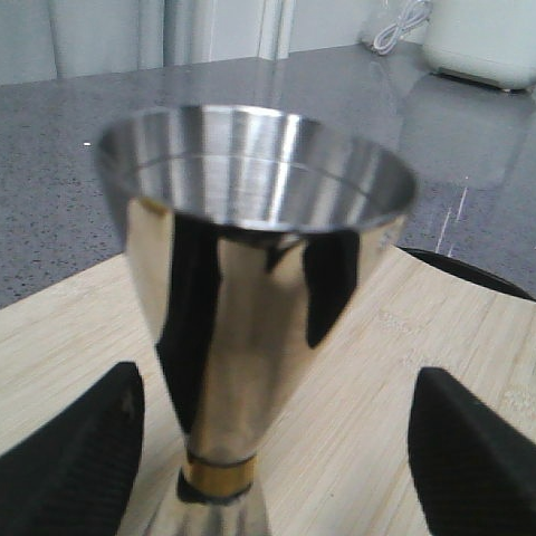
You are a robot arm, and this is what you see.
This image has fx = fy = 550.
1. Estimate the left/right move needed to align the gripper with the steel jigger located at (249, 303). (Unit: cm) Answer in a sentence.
The sideways correction needed to align the end effector with the steel jigger located at (249, 303) is 0.4 centimeters left.
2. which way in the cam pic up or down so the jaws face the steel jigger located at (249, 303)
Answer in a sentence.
In image space, the end effector points at the steel jigger located at (249, 303) after moving up.
